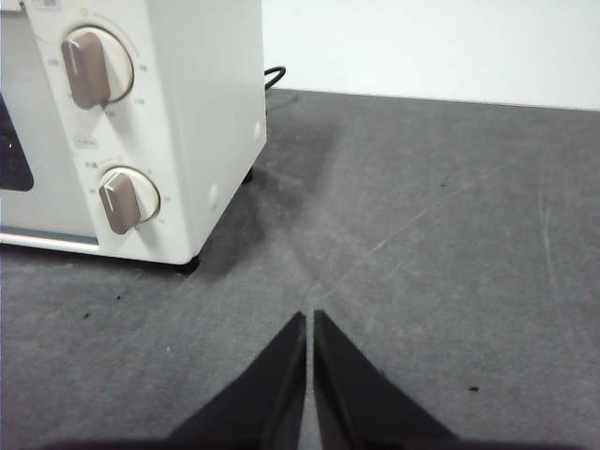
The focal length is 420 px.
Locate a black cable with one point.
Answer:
[280, 72]

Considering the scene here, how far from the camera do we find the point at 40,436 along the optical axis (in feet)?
0.681

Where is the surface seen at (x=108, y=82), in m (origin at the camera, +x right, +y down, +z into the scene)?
(-0.099, -0.071, 0.212)

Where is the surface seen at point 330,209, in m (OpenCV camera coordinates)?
(0.021, -0.013, 0.388)

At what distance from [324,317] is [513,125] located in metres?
0.559

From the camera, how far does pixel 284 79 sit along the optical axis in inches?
26.79

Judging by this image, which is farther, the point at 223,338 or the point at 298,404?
the point at 223,338

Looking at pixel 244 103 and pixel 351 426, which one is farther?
pixel 244 103

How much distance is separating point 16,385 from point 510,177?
1.485ft

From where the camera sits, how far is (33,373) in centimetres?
23.7

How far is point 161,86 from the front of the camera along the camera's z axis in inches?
8.43

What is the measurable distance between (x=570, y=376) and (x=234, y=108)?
284 mm

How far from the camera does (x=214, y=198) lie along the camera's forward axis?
0.301 meters

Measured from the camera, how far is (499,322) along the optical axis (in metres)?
0.278

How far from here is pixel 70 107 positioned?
226 mm

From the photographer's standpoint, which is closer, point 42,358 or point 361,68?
point 42,358

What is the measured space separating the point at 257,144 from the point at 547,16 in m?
0.450

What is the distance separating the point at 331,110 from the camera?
0.609 meters
